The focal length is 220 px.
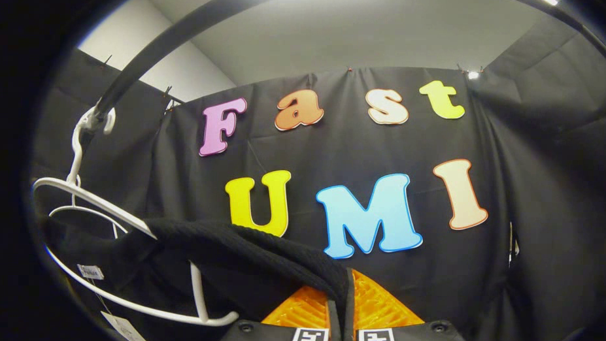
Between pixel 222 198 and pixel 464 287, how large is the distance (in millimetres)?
1045

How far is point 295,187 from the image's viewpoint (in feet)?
2.604

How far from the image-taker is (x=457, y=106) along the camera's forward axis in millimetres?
733

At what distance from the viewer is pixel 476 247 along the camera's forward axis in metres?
0.524

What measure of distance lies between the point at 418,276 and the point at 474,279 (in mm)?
252

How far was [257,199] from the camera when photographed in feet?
2.630

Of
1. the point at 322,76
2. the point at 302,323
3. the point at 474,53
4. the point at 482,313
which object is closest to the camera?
the point at 302,323

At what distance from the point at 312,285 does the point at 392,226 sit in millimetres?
645

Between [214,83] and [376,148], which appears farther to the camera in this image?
[214,83]

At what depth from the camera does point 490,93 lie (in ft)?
1.973

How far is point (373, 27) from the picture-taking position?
161.3 cm

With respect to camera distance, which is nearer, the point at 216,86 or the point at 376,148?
the point at 376,148

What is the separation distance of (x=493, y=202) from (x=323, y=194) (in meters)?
0.681

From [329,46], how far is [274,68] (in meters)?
0.747

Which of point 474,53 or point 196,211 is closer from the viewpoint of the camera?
point 196,211

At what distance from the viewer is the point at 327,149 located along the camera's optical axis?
817 mm

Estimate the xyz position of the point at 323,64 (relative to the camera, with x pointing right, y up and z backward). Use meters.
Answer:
(0.186, 1.488, -2.298)

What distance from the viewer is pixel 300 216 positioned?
74.7cm

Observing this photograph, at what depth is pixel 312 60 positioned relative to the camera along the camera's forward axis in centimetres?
221.0

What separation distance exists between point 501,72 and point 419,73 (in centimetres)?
44.3

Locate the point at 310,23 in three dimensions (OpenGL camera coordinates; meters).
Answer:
(-0.024, 1.684, -1.631)

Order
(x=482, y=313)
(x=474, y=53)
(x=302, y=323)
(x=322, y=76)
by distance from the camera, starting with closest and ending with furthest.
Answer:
1. (x=302, y=323)
2. (x=482, y=313)
3. (x=322, y=76)
4. (x=474, y=53)

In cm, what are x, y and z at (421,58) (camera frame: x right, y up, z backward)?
(137.7, 163.7, -195.0)
